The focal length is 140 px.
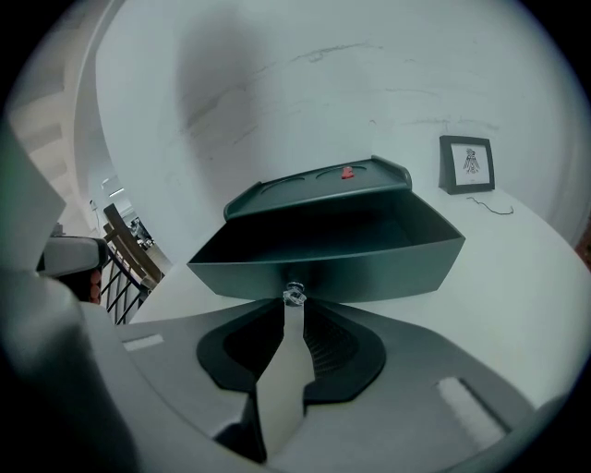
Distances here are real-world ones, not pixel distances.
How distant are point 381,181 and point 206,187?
395mm

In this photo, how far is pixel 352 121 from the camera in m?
0.194

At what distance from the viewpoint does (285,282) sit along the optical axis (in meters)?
0.126

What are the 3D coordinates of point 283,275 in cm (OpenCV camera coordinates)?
(-1.2, 3.7, 12.1)

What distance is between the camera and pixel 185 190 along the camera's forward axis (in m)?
0.347

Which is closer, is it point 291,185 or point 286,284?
point 286,284

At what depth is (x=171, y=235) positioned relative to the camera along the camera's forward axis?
501 millimetres

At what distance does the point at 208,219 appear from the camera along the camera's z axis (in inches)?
15.46

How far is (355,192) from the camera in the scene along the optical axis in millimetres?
139

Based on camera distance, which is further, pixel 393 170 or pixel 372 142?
pixel 372 142

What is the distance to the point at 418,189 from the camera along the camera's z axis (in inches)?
8.95

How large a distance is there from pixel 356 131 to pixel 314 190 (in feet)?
0.501

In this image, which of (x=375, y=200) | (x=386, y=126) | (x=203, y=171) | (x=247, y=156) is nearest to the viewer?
(x=375, y=200)

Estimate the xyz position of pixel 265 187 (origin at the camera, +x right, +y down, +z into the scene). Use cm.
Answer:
(-6.2, -9.5, 27.1)

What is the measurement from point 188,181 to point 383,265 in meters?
0.472

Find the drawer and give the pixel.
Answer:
(323, 255)

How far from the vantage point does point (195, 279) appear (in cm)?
21.9

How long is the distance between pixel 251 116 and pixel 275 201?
0.196 metres
